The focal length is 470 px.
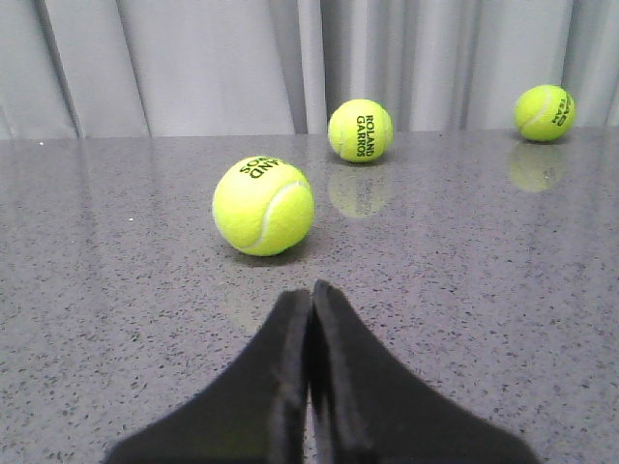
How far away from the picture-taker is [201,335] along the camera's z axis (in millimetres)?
253

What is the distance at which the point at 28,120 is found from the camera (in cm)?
64.4

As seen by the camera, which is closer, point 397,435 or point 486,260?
point 397,435

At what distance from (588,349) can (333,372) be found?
0.672 ft

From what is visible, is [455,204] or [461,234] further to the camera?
[455,204]

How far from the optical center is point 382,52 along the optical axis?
0.61 metres

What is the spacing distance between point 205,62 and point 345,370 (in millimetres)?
591

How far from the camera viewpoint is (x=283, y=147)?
0.59 metres

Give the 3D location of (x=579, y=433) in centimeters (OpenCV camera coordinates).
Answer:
(10.6, 8.8, 18.8)

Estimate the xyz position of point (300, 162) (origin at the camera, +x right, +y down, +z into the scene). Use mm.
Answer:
(-11, -53, 530)

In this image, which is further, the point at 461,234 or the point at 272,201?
the point at 461,234

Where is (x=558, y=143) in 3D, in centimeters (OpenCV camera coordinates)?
(29.2, -7.9, 56.2)

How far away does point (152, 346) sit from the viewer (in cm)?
24.6

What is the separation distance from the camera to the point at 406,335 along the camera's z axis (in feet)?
0.81

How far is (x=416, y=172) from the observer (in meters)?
0.48

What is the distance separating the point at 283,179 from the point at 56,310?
15.5 centimetres

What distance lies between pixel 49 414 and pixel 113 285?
0.342ft

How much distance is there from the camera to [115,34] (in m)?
0.60

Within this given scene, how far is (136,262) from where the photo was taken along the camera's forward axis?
0.33 meters

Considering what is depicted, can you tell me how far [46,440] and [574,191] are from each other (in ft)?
1.39

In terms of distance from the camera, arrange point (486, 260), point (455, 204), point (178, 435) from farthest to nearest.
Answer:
point (455, 204) → point (486, 260) → point (178, 435)

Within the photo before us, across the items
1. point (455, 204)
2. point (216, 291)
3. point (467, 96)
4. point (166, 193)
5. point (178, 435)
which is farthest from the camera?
point (467, 96)

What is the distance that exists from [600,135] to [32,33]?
0.71 m
